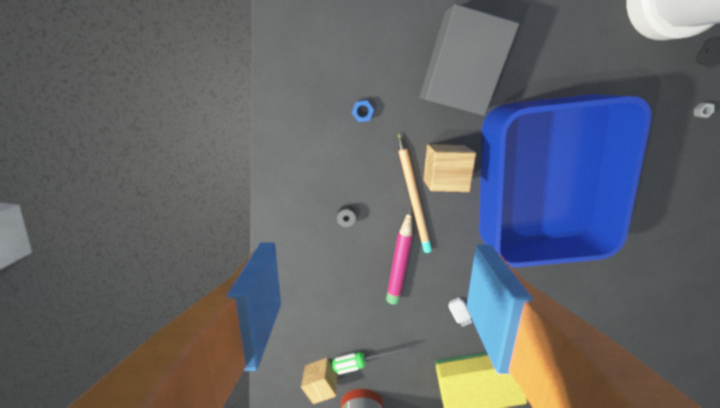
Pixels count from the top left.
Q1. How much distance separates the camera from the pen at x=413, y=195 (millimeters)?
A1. approximately 359 millimeters

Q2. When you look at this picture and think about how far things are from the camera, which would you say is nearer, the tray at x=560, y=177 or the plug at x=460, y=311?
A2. the tray

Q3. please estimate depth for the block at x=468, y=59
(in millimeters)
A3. approximately 286 millimeters

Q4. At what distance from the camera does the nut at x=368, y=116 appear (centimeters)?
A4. approximately 32.7 centimeters

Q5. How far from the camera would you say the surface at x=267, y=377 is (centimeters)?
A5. approximately 46.8 centimeters

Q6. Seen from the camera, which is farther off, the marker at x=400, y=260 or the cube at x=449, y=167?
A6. the marker

